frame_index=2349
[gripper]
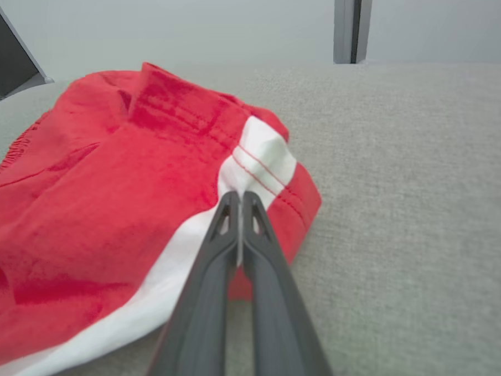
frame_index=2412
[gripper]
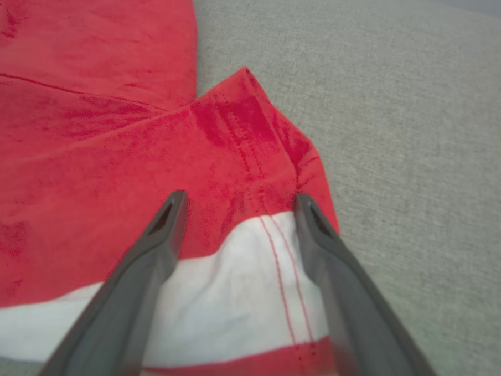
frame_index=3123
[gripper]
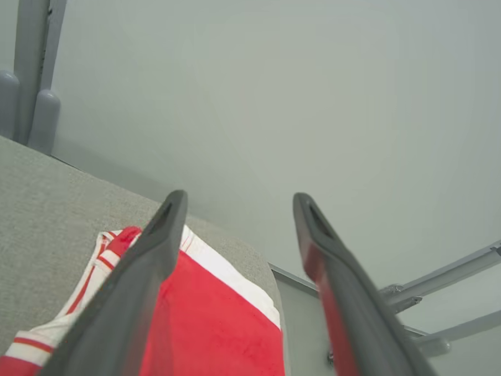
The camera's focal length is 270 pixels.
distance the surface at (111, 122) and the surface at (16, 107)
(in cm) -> 16.4
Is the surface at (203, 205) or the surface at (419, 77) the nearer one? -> surface at (419, 77)
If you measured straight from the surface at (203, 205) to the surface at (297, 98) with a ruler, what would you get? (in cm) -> 33.0
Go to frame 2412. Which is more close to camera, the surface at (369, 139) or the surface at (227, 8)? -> surface at (369, 139)
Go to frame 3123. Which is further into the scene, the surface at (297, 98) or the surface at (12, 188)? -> surface at (297, 98)
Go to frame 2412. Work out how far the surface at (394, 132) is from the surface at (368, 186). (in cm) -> 4.1
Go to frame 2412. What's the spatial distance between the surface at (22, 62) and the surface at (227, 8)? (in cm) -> 15.2
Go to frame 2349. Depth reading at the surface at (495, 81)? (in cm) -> 22.9
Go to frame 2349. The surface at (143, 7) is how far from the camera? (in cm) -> 62.6
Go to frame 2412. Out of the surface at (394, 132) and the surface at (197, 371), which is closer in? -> surface at (197, 371)
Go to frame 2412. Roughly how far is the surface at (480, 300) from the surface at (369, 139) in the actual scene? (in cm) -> 8.6
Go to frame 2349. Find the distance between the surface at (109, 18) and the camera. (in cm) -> 67.7
